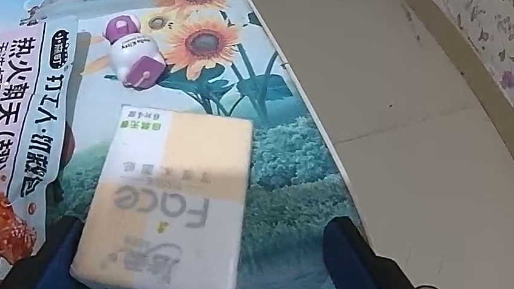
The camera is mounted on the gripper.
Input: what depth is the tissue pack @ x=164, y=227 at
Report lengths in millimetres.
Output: Its depth is about 102 millimetres.
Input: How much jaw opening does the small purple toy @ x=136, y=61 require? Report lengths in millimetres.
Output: Around 21 millimetres, I'd say.
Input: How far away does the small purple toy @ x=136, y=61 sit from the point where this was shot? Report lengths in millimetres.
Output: It's roughly 154 millimetres from the lens.
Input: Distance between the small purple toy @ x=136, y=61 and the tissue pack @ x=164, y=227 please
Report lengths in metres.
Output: That's roughly 0.078 metres.
